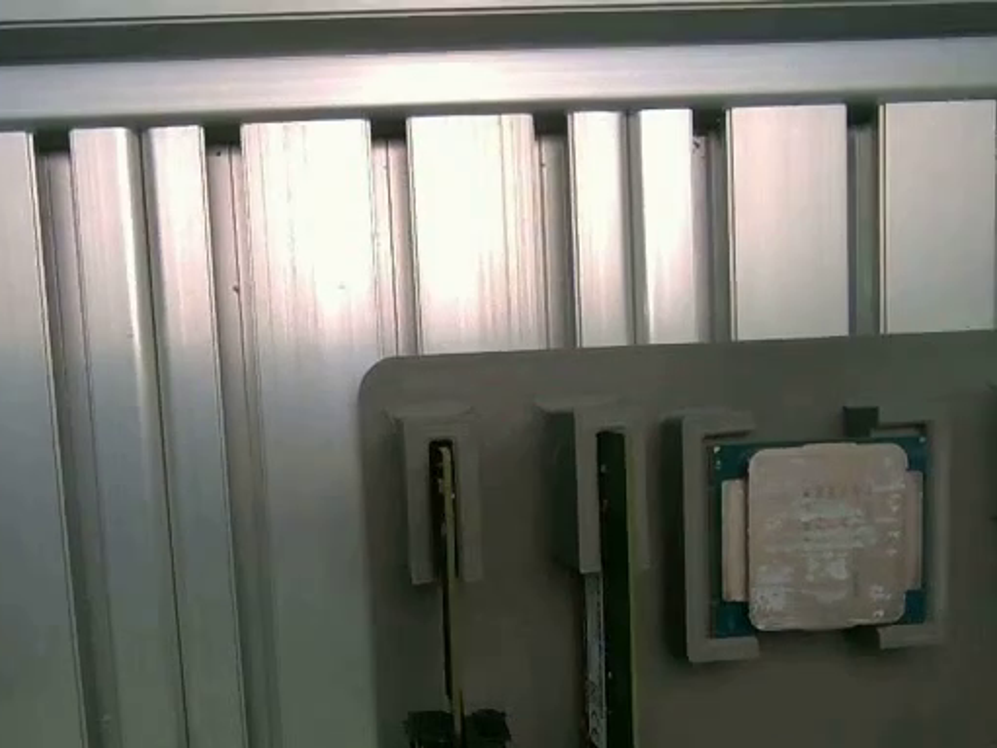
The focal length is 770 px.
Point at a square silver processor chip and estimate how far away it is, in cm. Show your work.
Pixel: (834, 536)
Edges: (831, 444), (831, 627)
Span in pixels = 627 − 444 = 183 px
Actual span ≈ 4.3 cm
Distance = focal length × actual span ÷ span in pixels = 770 × 4.3 ÷ 183 = 18.1 cm
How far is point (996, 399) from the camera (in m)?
0.192
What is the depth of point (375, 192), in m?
0.189
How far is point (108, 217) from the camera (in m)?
0.183
